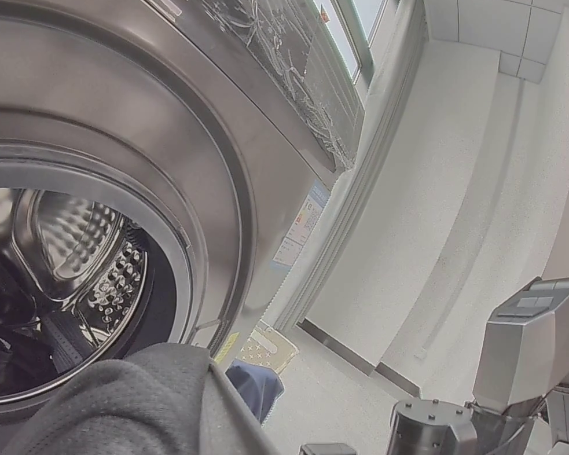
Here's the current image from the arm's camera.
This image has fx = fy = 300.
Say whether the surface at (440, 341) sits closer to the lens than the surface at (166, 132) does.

No.

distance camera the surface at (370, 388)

2.0 m.

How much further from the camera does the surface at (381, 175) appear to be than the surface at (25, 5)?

2.4 m.

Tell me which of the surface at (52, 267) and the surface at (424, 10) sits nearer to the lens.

The surface at (52, 267).

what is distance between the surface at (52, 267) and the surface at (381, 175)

2.4 m.

